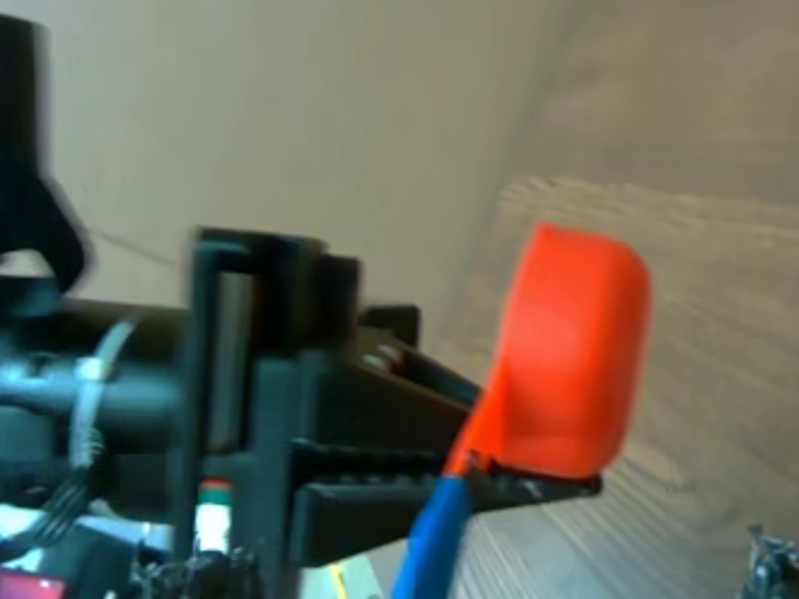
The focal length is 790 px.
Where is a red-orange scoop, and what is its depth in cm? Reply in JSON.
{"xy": [546, 426], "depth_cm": 17.6}
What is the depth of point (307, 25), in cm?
72.1
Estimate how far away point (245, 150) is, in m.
0.720
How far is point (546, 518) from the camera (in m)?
0.545
